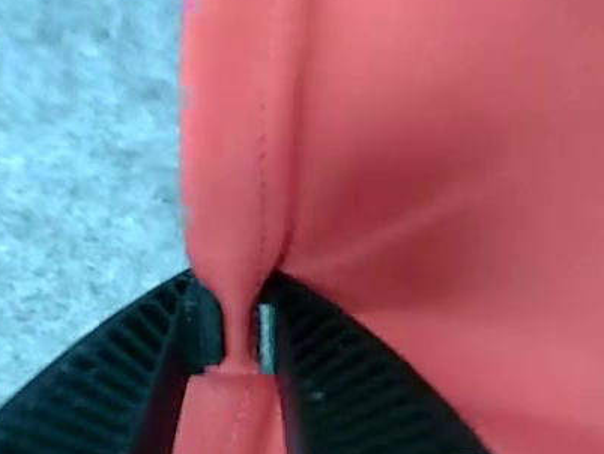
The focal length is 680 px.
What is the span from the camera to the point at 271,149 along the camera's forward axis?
10.6 centimetres

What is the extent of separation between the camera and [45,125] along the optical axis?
102 millimetres

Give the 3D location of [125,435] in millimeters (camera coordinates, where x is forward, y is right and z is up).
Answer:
(88, -22, -26)

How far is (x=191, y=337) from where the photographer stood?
0.383ft

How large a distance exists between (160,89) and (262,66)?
0.63 inches

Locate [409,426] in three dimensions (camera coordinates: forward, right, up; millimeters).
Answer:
(91, 14, -25)

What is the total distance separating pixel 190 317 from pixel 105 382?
2.3 cm

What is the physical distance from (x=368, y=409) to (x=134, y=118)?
54 mm

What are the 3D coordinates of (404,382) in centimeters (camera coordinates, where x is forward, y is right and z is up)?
(9.9, 1.4, -2.1)

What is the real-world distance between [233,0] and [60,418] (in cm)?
6.1

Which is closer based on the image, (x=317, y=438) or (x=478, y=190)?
(x=317, y=438)

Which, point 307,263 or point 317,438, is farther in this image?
point 307,263

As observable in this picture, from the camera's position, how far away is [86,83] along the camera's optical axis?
9.9cm

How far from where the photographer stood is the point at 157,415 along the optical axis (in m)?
0.10

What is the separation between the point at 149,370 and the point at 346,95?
50mm

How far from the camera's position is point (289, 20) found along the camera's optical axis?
9.6 cm

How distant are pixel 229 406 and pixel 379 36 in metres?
0.08

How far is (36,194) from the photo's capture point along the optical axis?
10.9 cm

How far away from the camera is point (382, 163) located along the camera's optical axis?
0.364 feet

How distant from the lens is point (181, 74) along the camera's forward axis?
0.10 m

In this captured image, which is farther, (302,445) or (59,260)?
(59,260)
